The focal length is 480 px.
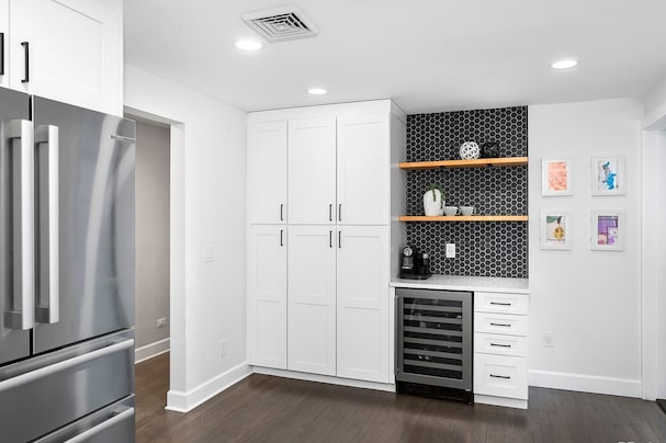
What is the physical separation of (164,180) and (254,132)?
1.34 metres

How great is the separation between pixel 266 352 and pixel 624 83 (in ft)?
11.6

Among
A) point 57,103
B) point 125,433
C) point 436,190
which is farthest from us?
point 436,190

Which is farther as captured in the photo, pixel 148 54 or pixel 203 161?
pixel 203 161

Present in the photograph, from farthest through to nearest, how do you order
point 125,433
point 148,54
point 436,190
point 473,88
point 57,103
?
point 436,190
point 473,88
point 148,54
point 125,433
point 57,103

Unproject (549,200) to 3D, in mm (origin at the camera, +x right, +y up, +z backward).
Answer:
(1821, 180, -4005)

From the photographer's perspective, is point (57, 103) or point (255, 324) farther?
point (255, 324)

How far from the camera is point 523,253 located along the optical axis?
4.11m

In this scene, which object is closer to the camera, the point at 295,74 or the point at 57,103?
the point at 57,103

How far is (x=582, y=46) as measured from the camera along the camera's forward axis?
2.64 m

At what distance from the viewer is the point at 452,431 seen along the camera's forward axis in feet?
10.4

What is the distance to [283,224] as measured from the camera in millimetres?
4165

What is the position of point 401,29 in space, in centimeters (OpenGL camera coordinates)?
(35, 98, -242)

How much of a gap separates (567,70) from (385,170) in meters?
1.45

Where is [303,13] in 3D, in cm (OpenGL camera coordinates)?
(-14, 98, -225)

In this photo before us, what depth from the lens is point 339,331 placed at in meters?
4.02

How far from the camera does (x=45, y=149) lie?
156 centimetres

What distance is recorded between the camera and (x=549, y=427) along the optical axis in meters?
3.23

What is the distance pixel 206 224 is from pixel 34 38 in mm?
2161

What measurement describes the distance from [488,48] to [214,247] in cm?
247

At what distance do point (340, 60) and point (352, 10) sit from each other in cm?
71

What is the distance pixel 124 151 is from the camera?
1939 millimetres

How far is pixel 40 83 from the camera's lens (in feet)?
5.64
